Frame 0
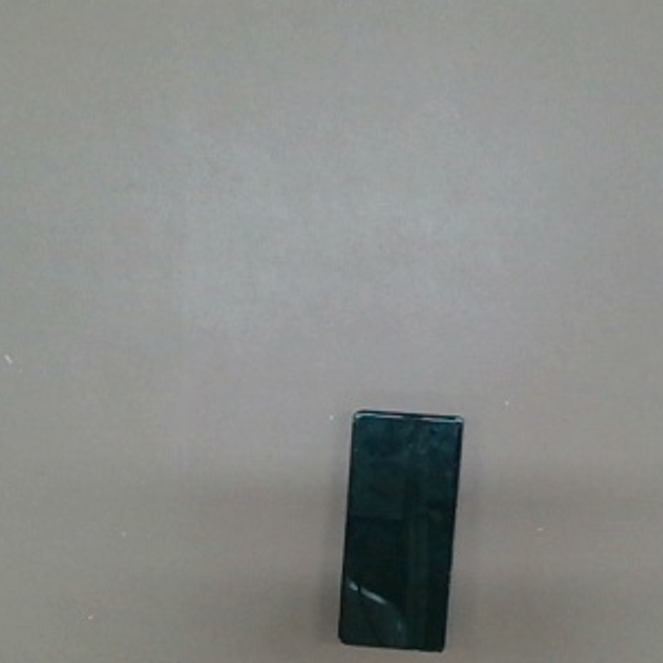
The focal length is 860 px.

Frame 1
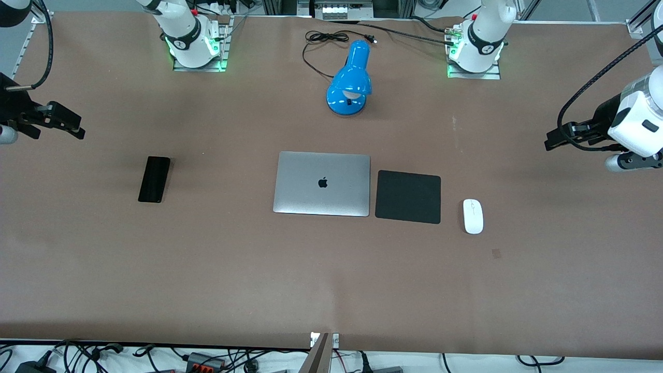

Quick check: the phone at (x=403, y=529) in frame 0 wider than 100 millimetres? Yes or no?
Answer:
no
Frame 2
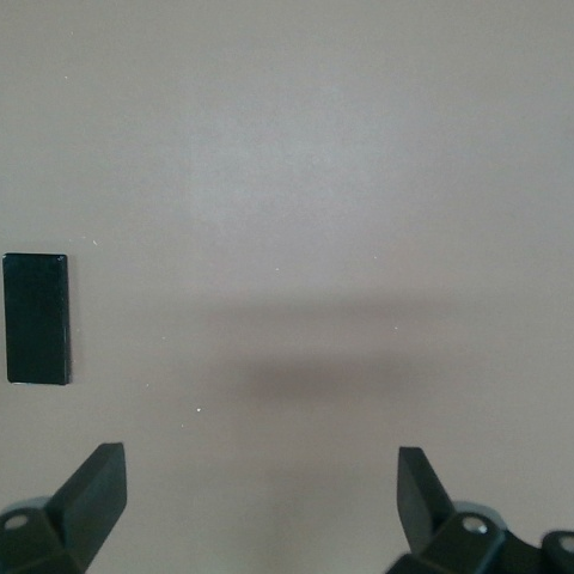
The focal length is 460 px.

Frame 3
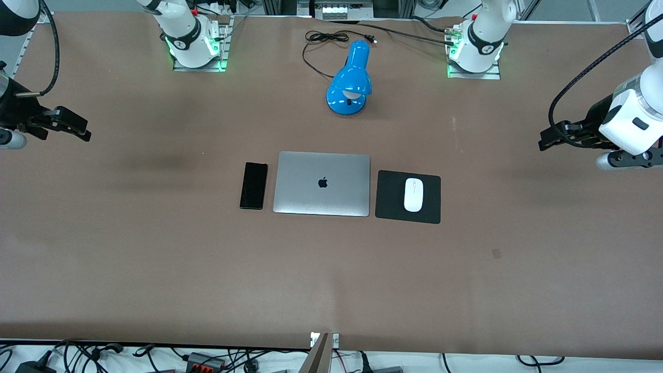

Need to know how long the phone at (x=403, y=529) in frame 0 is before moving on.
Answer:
156 millimetres
